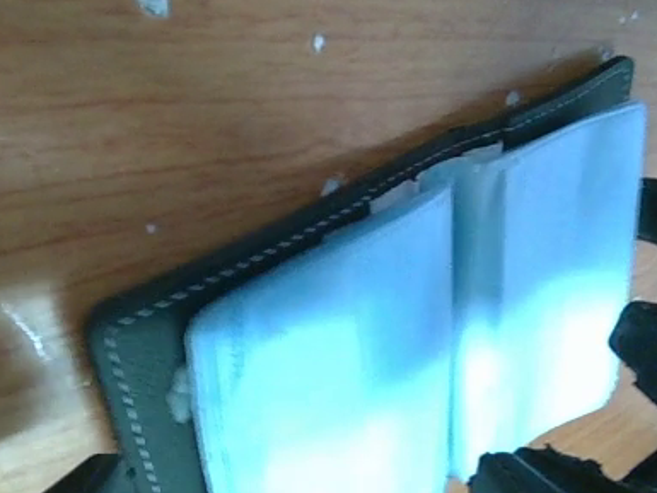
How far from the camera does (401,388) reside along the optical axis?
14.3cm

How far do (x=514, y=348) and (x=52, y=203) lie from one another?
119mm

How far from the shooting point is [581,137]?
0.159 meters

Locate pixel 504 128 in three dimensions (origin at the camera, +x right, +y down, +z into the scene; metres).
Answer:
(0.038, -0.026, 0.149)

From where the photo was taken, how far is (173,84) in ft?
0.323

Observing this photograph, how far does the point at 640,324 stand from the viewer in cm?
14.8

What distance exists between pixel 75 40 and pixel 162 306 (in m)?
0.040

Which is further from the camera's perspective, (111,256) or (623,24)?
(623,24)

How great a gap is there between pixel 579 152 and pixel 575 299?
41mm

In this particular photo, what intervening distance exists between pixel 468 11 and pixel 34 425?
11.3cm

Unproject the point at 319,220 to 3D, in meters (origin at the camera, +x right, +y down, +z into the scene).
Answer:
(-0.002, -0.005, 0.122)

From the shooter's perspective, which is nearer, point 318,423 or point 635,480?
point 318,423

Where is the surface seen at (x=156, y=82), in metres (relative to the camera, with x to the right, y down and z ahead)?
(-0.025, -0.024, 0.097)

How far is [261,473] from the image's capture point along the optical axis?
0.400ft

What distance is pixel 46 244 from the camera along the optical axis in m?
0.093

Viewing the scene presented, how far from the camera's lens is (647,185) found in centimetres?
19.9

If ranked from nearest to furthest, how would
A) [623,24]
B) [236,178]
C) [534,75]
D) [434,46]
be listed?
[236,178], [434,46], [534,75], [623,24]

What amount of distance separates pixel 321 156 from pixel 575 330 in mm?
99

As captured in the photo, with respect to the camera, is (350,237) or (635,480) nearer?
(350,237)

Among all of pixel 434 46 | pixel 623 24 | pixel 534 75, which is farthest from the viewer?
pixel 623 24

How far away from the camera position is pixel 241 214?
0.379ft

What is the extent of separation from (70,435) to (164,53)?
6.3cm

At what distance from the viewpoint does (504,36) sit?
14.9 centimetres
